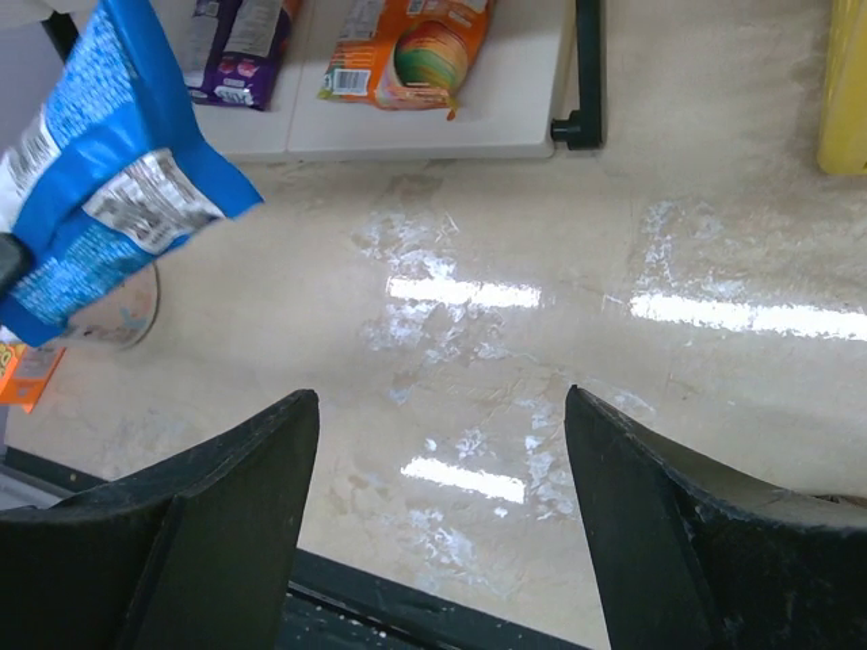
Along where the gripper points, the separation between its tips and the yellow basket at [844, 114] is 13.6 cm.
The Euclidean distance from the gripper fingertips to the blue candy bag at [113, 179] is 11.6 cm.
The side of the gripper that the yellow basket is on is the right.
